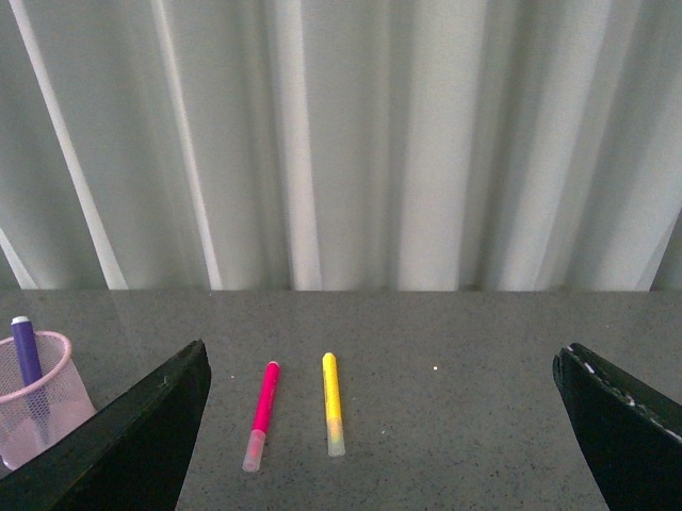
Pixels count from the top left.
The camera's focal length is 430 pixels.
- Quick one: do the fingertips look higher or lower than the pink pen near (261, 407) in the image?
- higher
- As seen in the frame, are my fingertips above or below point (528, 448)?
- above
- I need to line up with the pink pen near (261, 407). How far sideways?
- 9.2 cm left
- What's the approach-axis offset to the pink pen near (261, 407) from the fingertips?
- 23.0 cm
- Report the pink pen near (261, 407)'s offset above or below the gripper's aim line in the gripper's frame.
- 28.5 cm down
